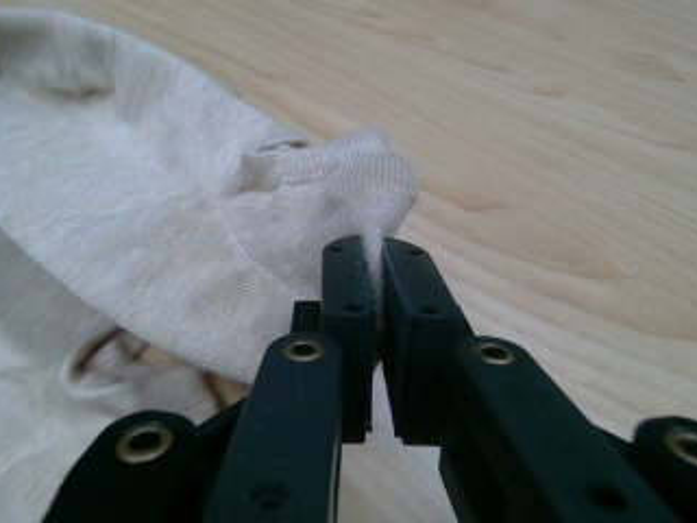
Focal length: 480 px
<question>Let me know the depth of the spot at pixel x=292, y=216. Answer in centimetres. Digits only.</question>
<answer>10.9</answer>
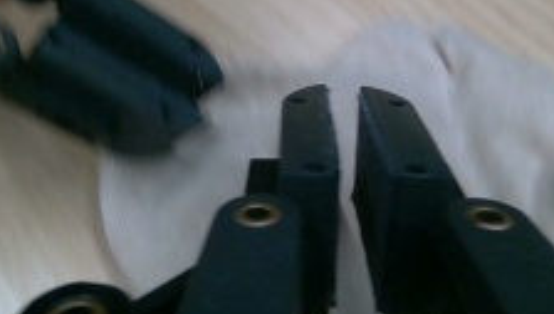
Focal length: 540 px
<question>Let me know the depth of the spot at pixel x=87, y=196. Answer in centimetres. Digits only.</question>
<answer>13.5</answer>
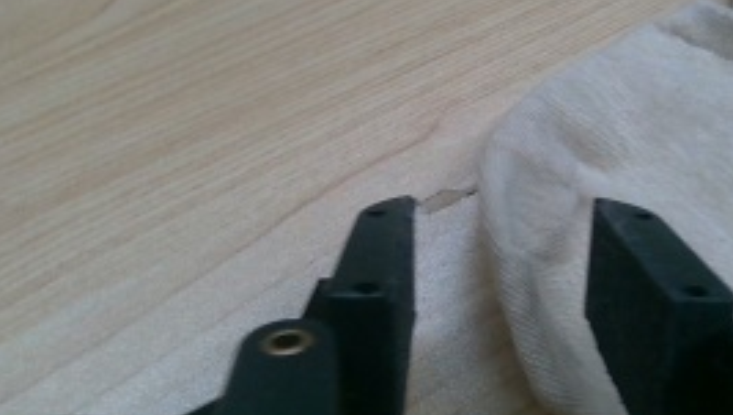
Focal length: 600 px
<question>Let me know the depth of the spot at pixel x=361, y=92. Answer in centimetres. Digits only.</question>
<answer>15.8</answer>
